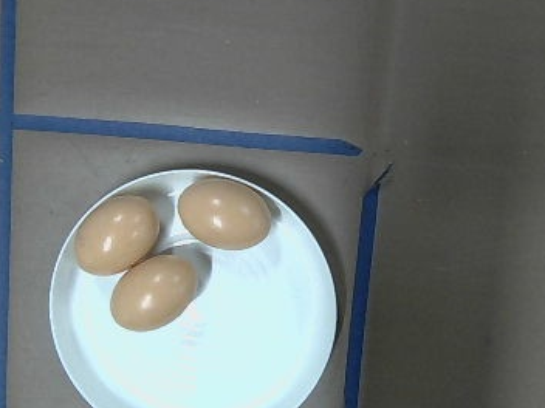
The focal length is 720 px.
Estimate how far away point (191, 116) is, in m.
0.457
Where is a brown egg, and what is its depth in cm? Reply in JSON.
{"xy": [157, 289], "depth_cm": 43.1}
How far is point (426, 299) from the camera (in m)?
0.471
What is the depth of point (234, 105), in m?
0.455
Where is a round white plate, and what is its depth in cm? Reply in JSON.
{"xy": [229, 370], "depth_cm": 47.6}
